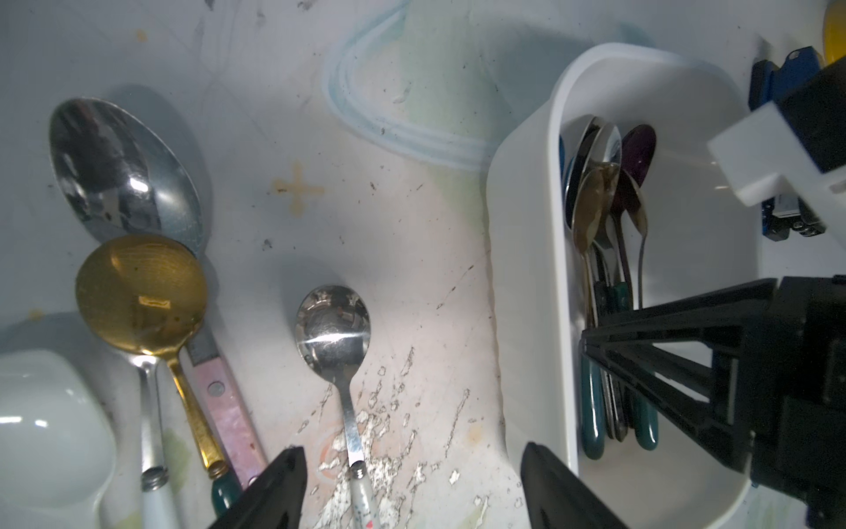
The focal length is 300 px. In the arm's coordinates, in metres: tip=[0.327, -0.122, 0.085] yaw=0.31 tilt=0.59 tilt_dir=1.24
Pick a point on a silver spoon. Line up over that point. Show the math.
Silver spoon: at (333, 318)
Where the gripper would land: (366, 372)
Gap right in the image ≈ -0.020 m
Gap up in the image ≈ 0.033 m
Image right, in the arm's axes = (cos(yaw), sin(yaw)) = (cos(0.31), sin(0.31)) = (0.952, 0.305)
Image up, in the arm's axes = (-sin(yaw), cos(yaw)) = (-0.305, 0.952)
Move = gap right × image right + gap up × image up = -0.020 × (0.952, 0.305) + 0.033 × (-0.305, 0.952) = (-0.029, 0.025) m
Goal = tip + move = (0.327, -0.122) + (-0.029, 0.025) = (0.298, -0.097) m
Length of the move = √((-0.029)² + 0.025²) = 0.038 m
Lined up to begin with (within 0.02 m)? 0.038 ≥ 0.02, so no
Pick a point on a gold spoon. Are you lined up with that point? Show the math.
Gold spoon: at (142, 296)
Where the gripper would land: (366, 372)
Gap right in the image ≈ -0.091 m
Gap up in the image ≈ 0.044 m
Image right, in the arm's axes = (cos(yaw), sin(yaw)) = (cos(0.31), sin(0.31)) = (0.952, 0.305)
Image up, in the arm's axes = (-sin(yaw), cos(yaw)) = (-0.305, 0.952)
Move = gap right × image right + gap up × image up = -0.091 × (0.952, 0.305) + 0.044 × (-0.305, 0.952) = (-0.100, 0.014) m
Goal = tip + move = (0.327, -0.122) + (-0.100, 0.014) = (0.227, -0.108) m
Length of the move = √((-0.100)² + 0.014²) = 0.101 m
Lined up (within 0.02 m)? 0.101 ≥ 0.02, so no
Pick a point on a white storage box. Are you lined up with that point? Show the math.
White storage box: at (668, 487)
Where the gripper would land: (366, 372)
Gap right in the image ≈ 0.190 m
Gap up in the image ≈ -0.080 m
Image right, in the arm's axes = (cos(yaw), sin(yaw)) = (cos(0.31), sin(0.31)) = (0.952, 0.305)
Image up, in the arm's axes = (-sin(yaw), cos(yaw)) = (-0.305, 0.952)
Move = gap right × image right + gap up × image up = 0.190 × (0.952, 0.305) + (-0.080) × (-0.305, 0.952) = (0.205, -0.018) m
Goal = tip + move = (0.327, -0.122) + (0.205, -0.018) = (0.532, -0.140) m
Length of the move = √(0.205² + (-0.018)²) = 0.206 m
Lined up (within 0.02 m)? 0.206 ≥ 0.02, so no
